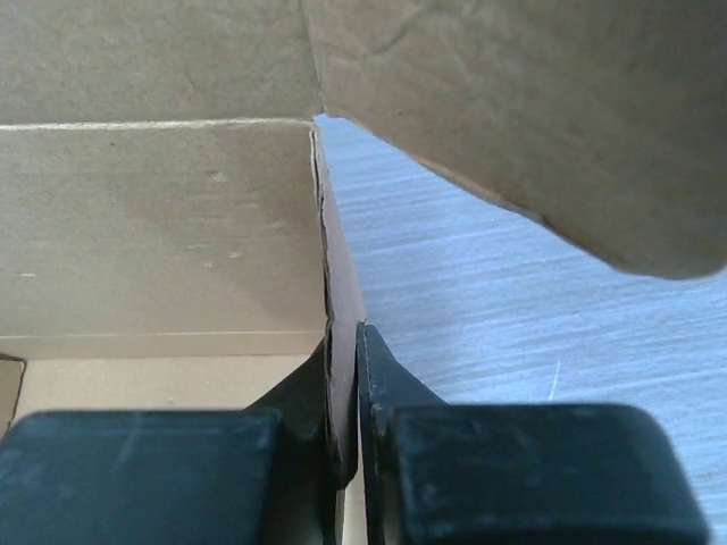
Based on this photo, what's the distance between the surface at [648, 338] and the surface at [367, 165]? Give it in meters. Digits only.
0.244
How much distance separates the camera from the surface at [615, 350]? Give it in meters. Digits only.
0.305
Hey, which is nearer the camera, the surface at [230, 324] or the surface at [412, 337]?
surface at [230, 324]
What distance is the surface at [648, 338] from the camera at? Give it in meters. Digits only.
0.306
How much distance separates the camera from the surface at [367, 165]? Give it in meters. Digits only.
0.368
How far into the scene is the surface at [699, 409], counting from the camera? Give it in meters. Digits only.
0.289
